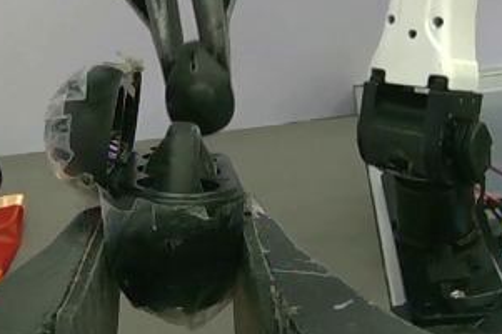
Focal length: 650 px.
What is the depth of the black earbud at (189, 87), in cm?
15.0
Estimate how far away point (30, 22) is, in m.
0.849
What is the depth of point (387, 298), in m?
0.505
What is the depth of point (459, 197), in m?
0.485
